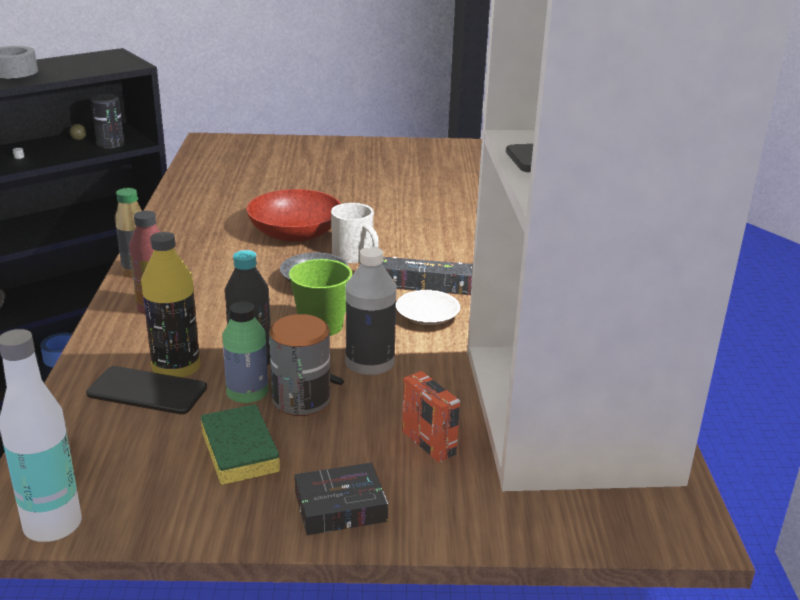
What's the depth to the box seen at [430, 416]? Tell me briefly. -> The box seen at [430, 416] sits about 3.6 feet away.
Depth reading at the bowl seen at [428, 307]? Tell me briefly. -> Estimated at 4.7 feet.
What's the depth to pixel [757, 427]? Tell me briefly. -> Around 9.0 feet.
What depth would a depth sensor at the camera report for the mug seen at [352, 231]? Tell me briefly. -> About 5.0 feet.
